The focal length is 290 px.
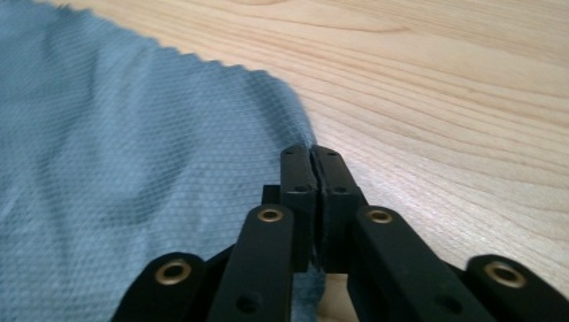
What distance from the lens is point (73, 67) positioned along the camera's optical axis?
153 millimetres

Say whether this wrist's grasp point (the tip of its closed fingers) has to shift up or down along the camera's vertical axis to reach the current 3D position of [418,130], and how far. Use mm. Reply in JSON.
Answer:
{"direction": "up", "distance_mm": 19}

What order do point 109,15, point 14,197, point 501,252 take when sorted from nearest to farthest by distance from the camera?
point 501,252
point 14,197
point 109,15

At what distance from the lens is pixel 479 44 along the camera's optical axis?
0.133 m

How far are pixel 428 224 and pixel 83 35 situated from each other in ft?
0.648

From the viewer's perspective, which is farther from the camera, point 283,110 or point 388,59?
point 388,59

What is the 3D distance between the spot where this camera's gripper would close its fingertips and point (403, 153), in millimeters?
40

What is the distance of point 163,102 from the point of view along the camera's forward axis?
0.137 meters

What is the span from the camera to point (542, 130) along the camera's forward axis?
0.114m

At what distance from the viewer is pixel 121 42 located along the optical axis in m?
0.157

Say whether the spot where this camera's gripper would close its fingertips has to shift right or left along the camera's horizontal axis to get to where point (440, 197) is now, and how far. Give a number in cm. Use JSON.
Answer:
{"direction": "right", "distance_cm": 4.9}

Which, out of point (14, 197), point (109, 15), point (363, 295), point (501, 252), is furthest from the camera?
point (109, 15)

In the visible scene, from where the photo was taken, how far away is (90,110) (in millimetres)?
140

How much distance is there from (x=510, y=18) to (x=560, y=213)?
94mm

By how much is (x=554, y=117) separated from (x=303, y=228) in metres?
0.115

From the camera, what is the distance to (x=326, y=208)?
0.077m

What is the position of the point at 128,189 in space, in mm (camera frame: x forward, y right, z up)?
(121, -65, -12)

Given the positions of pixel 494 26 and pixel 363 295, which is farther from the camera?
pixel 494 26

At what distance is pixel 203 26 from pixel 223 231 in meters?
0.116

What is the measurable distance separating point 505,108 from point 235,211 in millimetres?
116

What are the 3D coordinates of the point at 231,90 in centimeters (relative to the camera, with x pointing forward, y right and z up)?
(12.3, -2.2, 3.0)

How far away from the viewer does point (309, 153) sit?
9.8 cm

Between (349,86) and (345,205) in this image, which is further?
(349,86)

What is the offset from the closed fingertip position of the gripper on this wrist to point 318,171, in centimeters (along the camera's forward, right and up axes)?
(-2.4, 0.2, 0.3)

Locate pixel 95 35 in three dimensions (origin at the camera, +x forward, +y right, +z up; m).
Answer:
(0.161, -0.105, 0.070)

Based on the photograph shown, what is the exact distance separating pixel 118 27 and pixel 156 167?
9.4cm

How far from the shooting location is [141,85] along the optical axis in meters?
0.143
